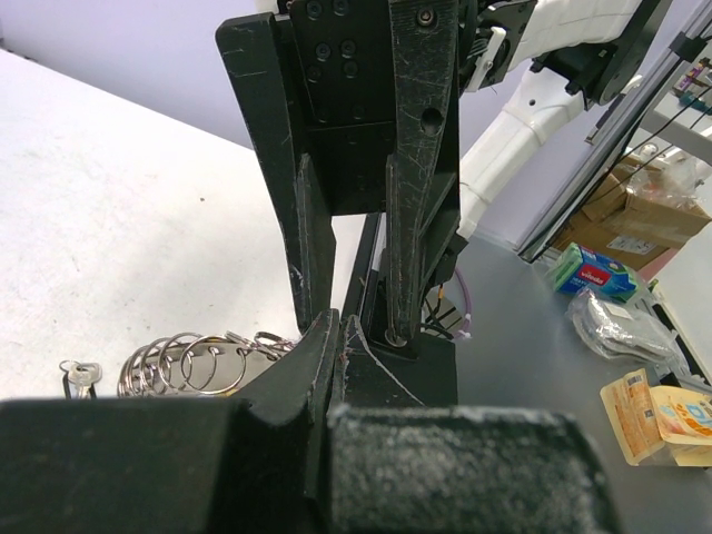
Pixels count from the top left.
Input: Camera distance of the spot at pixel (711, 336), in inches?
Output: 91
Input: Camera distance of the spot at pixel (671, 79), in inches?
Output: 25
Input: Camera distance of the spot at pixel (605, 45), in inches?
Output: 16
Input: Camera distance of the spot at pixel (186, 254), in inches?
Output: 21
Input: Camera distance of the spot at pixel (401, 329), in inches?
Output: 7
